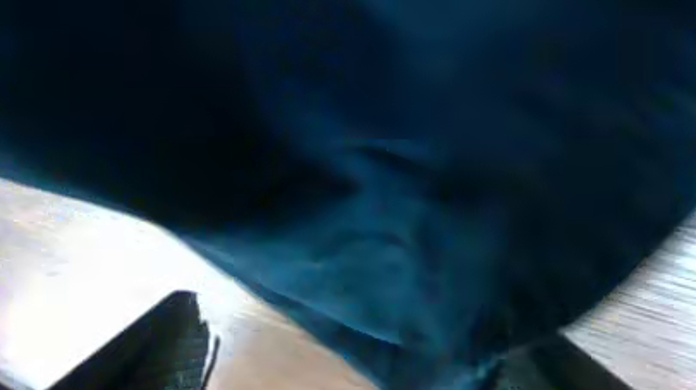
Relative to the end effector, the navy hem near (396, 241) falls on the right.
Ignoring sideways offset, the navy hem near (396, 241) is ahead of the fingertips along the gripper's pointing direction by 1.5 centimetres.
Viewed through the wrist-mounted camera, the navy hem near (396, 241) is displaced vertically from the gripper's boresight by 0.6 centimetres up.
